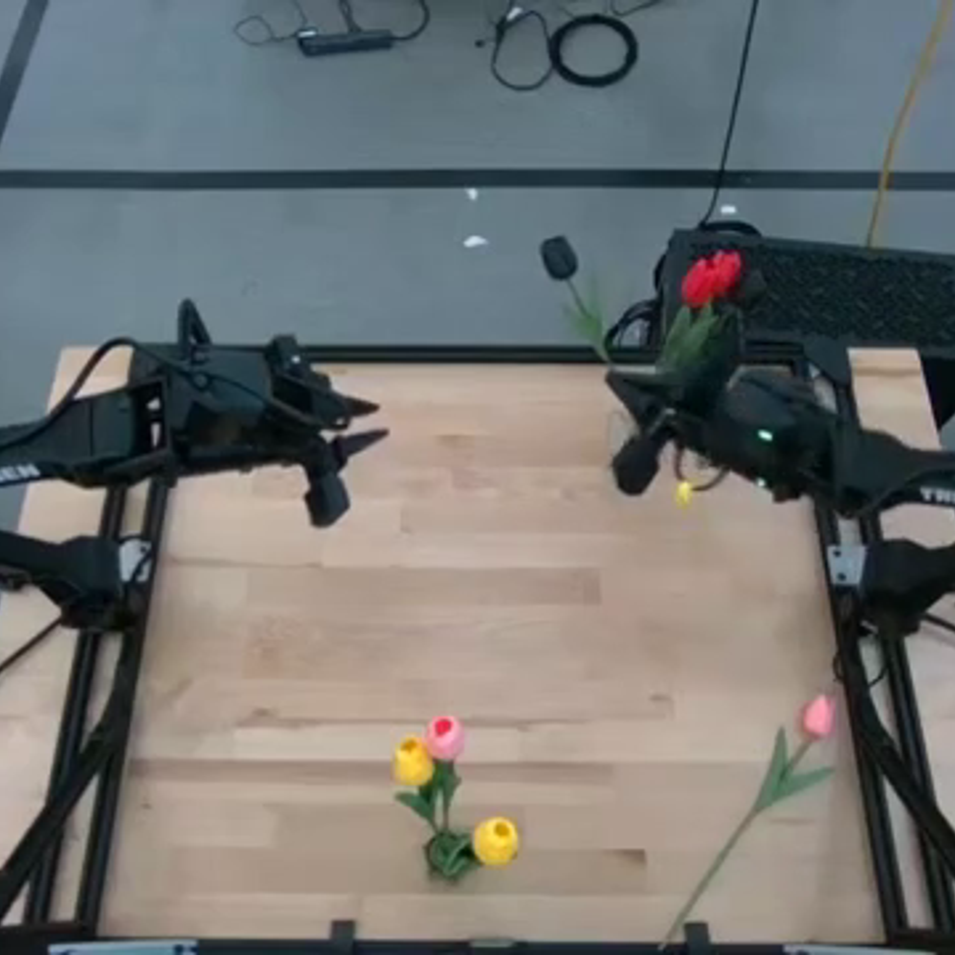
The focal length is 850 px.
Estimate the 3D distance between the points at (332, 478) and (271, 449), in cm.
6.0
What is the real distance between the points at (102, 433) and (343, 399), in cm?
22.5
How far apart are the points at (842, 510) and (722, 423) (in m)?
0.131
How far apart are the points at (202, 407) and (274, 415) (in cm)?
9.3
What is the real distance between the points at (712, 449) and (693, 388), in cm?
7.4
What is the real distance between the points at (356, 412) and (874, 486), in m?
0.482
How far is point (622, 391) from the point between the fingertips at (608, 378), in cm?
3.0
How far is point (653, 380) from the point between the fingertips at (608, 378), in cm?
5.1
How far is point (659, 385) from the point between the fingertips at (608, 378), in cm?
6.1
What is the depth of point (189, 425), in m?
0.683
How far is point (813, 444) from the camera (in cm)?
74.1
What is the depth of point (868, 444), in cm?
75.5
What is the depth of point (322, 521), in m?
0.768
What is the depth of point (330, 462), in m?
0.774
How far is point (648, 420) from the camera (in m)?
0.832
